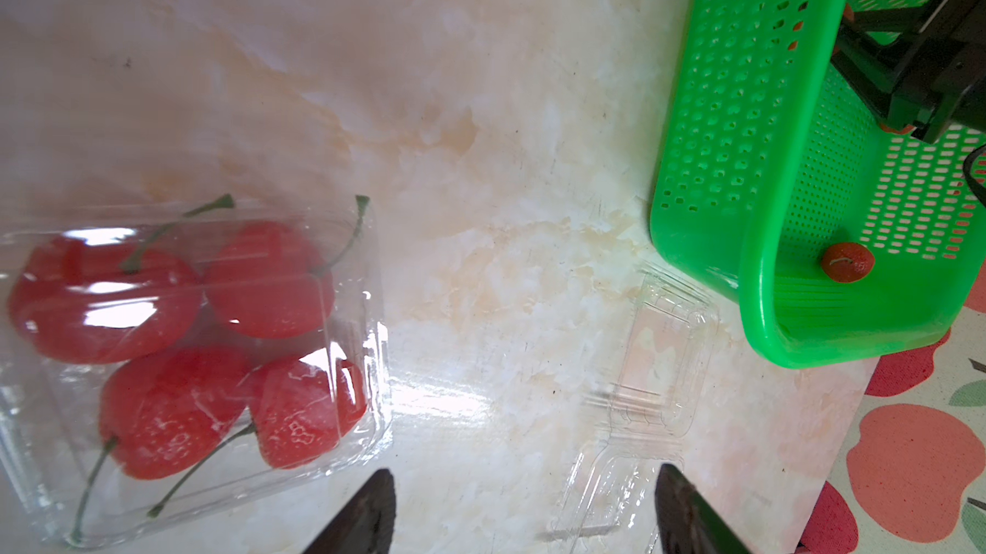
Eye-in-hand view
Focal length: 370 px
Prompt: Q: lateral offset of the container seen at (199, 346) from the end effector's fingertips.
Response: 0.109 m left

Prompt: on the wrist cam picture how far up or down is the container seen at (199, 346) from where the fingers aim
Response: 0.012 m up

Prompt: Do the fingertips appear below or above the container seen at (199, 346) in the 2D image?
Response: below

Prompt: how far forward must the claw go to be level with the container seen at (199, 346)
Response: approx. 0.039 m

